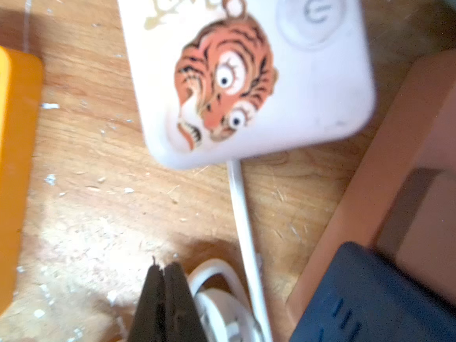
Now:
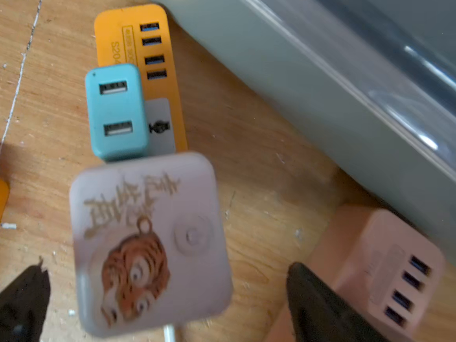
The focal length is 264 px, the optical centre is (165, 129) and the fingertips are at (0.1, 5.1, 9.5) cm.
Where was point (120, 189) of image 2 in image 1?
out of view
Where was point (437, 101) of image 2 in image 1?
out of view
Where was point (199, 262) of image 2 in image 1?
[324, 53]
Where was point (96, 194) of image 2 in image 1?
out of view
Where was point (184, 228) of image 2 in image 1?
[301, 1]
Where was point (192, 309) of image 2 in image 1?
[312, 123]
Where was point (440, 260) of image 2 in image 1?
out of view
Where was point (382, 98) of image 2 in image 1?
out of view
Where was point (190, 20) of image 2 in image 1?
out of view
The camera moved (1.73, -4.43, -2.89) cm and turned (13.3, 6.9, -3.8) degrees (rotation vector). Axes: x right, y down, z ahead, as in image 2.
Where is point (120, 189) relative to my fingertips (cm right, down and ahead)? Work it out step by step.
In image 1: out of view, so can't triangulate
Depth ≈ 10.0 cm
Right of the camera ≈ -1.7 cm
Down from the camera ≈ 2.1 cm
Offset = (right, down, depth) - fingertips = (-1.7, 2.1, 10.0) - (0.1, 5.1, 9.5) = (-1.8, -3.0, 0.5) cm
Would closing now pinch that exact spot? no
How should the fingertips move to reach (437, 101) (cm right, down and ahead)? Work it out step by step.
In image 1: out of view, so can't triangulate
Depth ≈ 8.9 cm
Right of the camera = (x - centre x) · depth / focal length = (437 - 165) · 8.9 / 264 = 9.2 cm
Down from the camera = (y - centre y) · depth / focal length = (101 - 129) · 8.9 / 264 = -0.9 cm
Offset = (right, down, depth) - fingertips = (9.2, -0.9, 8.9) - (0.1, 5.1, 9.5) = (9.1, -6.0, -0.6) cm
Would closing now pinch that exact spot? no
